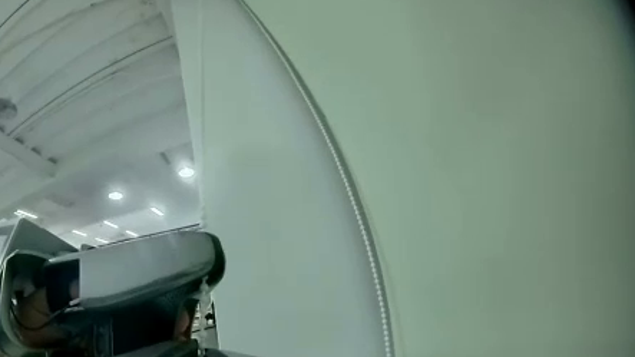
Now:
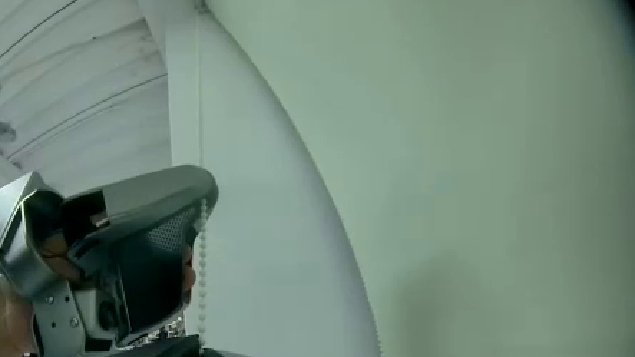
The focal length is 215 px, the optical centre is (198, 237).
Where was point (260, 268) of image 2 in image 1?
[280, 234]
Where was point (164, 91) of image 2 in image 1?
[168, 54]
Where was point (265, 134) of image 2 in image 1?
[283, 103]
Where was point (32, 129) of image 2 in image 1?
[33, 103]
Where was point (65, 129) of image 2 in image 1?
[67, 100]
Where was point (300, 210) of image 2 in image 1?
[317, 179]
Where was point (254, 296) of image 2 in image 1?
[275, 259]
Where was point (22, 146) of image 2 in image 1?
[23, 121]
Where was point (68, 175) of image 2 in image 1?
[72, 146]
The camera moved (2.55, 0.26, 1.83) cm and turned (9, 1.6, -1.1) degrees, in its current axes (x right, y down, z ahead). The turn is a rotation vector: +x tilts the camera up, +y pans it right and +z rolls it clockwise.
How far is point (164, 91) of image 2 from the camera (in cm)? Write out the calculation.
Same point in image 1: (168, 54)
Lens distortion: too large to triangulate
Depth: about 138.9 cm
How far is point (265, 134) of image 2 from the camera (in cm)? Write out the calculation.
Same point in image 1: (283, 103)
Lens distortion: too large to triangulate
Depth: about 34.4 cm
